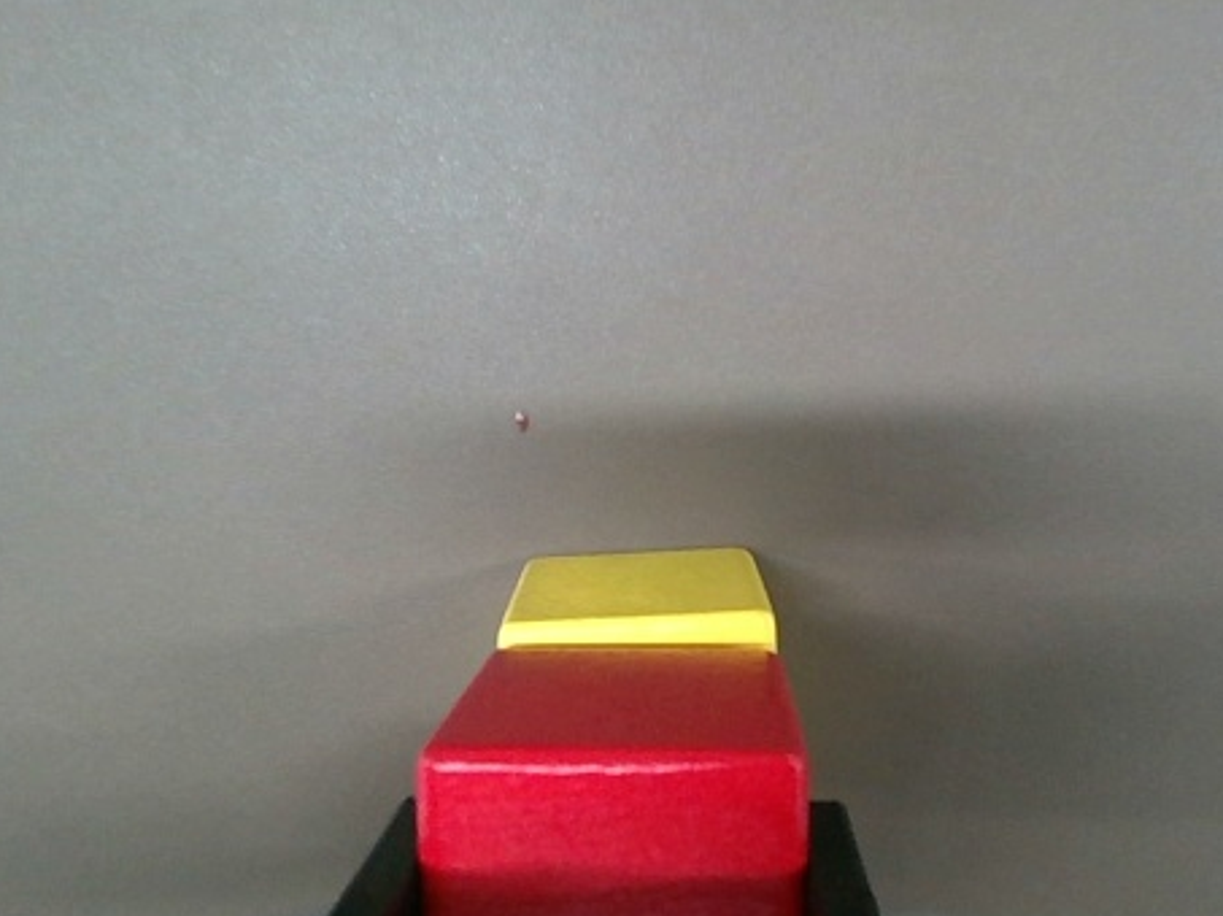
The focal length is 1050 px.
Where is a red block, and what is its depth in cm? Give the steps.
Pixel: (614, 793)
Endpoints: (422, 872), (803, 872)
Size in the image = 803 - 422 = 381 px
True size ≈ 5.0 cm
Depth = focal length × true size / size in the image = 1050 × 5.0 / 381 = 13.8 cm
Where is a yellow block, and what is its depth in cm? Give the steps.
Pixel: (697, 595)
Endpoints: (512, 597), (768, 600)
Size in the image = √((768 - 512)² + (600 - 597)²) = 256 px
True size ≈ 4.9 cm
Depth = focal length × true size / size in the image = 1050 × 4.9 / 256 = 20.1 cm
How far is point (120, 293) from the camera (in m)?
0.216
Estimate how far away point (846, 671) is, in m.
0.235
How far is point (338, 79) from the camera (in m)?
0.210
